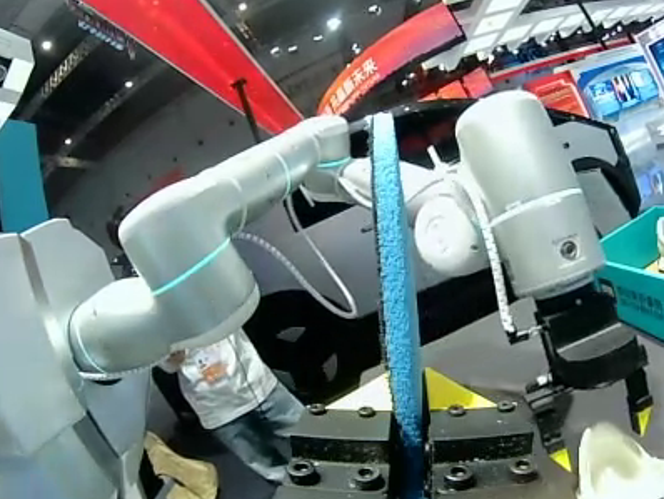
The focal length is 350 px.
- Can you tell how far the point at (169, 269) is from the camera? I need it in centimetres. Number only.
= 37.6
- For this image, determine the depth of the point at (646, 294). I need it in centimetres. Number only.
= 41.8
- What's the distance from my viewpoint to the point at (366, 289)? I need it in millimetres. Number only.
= 2721
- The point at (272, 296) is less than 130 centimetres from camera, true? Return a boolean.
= false
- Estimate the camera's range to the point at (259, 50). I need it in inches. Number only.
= 215.4
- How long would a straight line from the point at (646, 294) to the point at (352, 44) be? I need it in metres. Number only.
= 6.618
